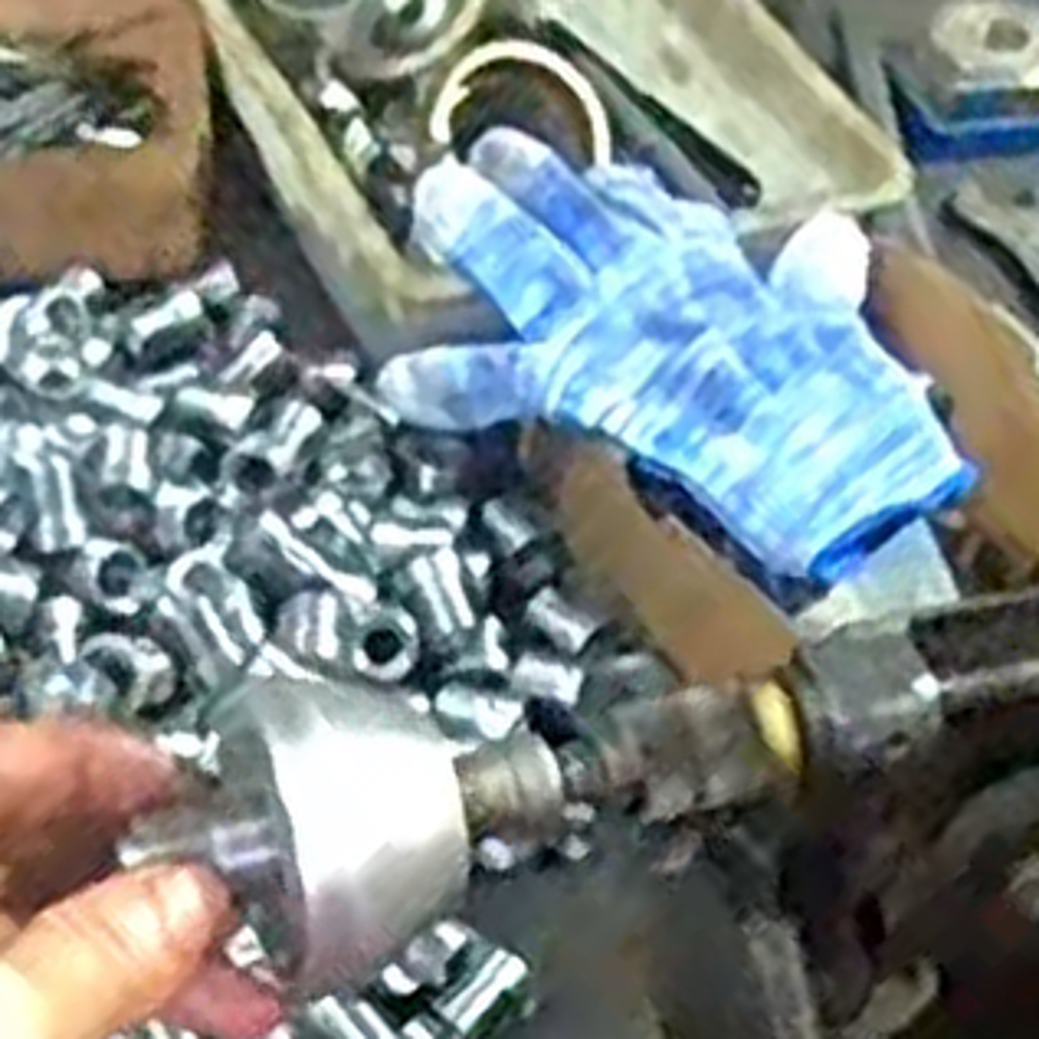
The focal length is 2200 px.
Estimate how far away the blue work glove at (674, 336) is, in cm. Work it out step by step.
Opposite edges: (411, 224), (970, 471)
Physical span ~ 17.4 cm
Apparent span = sqrt((970 - 411)**2 + (471 - 224)**2) = 611 px
Distance from the camera = focal length * physical span / apparent span = 2200 * 17.4 / 611 = 62.7 cm
